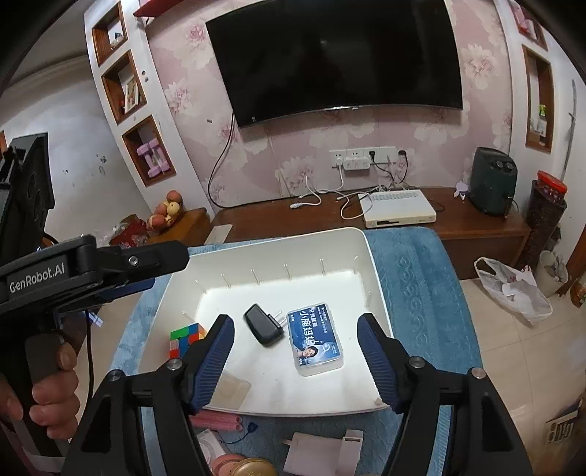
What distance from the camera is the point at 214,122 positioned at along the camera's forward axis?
93.8 centimetres

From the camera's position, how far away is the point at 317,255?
35.3 centimetres

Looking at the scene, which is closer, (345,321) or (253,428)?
(253,428)

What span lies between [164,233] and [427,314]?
3.959 ft

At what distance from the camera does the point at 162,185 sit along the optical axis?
43.42 inches

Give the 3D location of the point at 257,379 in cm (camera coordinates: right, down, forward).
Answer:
(-5.3, 16.3, 27.3)

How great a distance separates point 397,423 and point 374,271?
190 millimetres

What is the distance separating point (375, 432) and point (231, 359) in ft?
0.735

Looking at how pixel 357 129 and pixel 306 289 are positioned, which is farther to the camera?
pixel 357 129

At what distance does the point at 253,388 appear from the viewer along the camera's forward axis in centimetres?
26.4

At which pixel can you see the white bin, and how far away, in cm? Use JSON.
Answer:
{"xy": [373, 279], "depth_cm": 26.4}

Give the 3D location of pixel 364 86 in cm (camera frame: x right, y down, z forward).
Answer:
(28.6, -72.2, 71.2)

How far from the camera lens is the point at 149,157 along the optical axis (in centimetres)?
103.3

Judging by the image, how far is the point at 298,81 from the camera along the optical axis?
2.418 feet

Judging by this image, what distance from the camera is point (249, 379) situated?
0.898 feet

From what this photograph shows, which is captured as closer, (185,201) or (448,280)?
(448,280)

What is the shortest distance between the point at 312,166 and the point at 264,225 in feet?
1.280

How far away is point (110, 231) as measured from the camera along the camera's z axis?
2.904ft
